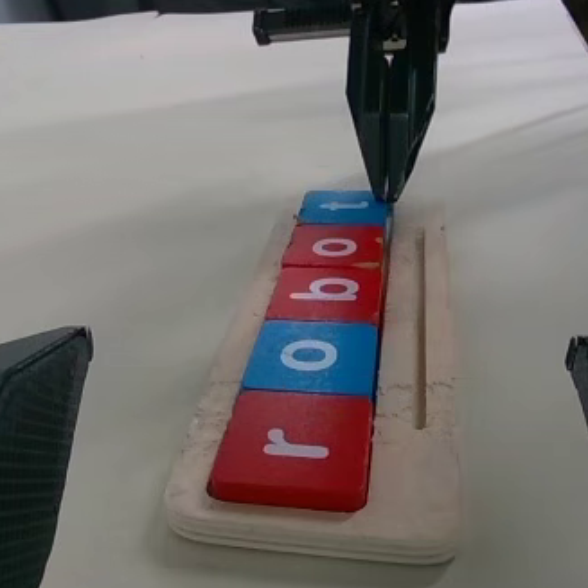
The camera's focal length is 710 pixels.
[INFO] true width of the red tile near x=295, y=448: 1.2 in
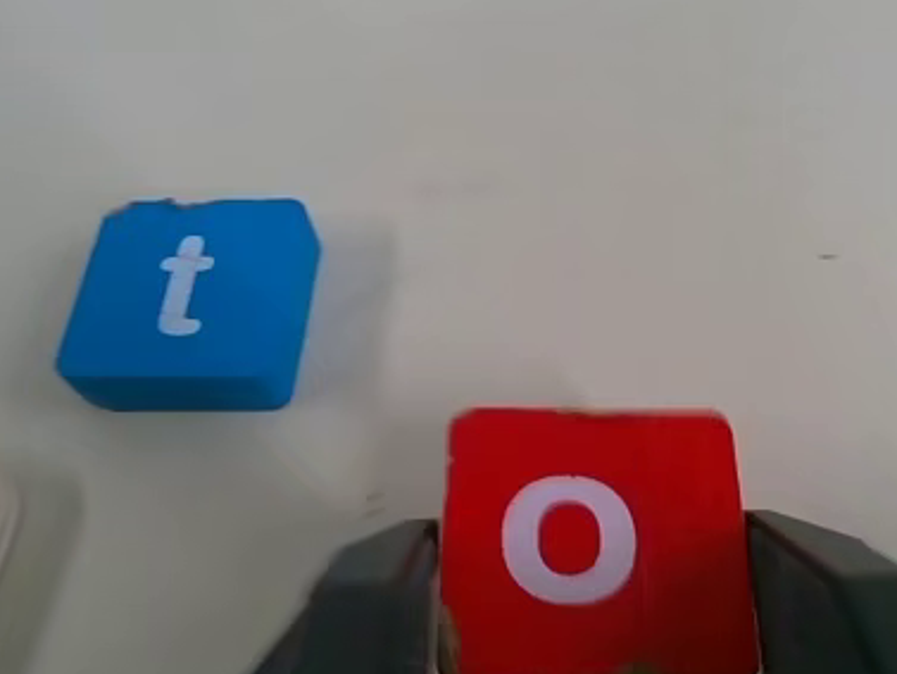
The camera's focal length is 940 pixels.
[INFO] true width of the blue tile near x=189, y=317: 1.3 in
